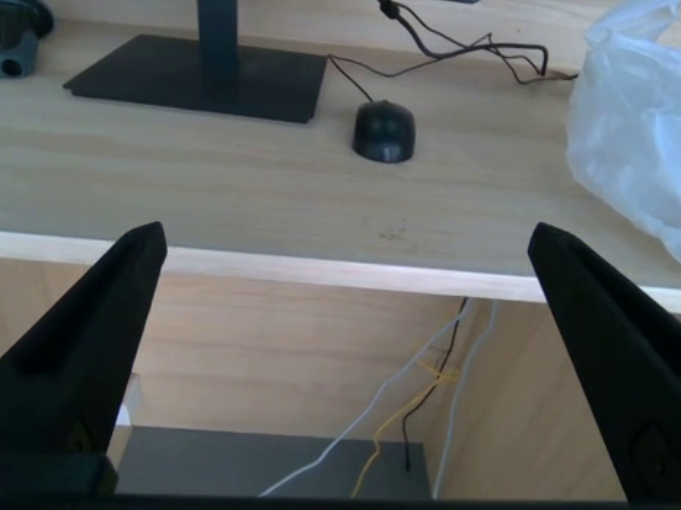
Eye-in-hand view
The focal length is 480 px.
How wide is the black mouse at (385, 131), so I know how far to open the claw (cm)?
5.0 cm.

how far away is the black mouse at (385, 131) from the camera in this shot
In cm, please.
39.1 cm.

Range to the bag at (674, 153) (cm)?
29.4 cm.

